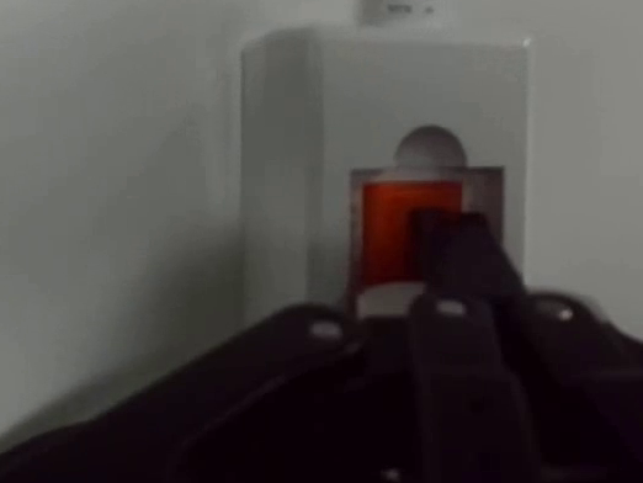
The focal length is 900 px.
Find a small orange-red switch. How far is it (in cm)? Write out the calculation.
Location: (391, 198)
Edges: (410, 181), (410, 280)
Apparent span = 280 − 181 = 99 px
Actual span ≈ 1.9 cm
Distance from the camera = focal length × actual span ÷ apparent span = 900 × 1.9 ÷ 99 = 17.3 cm
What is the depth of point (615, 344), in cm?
11.9
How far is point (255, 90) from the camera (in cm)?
19.0
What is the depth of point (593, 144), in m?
0.233
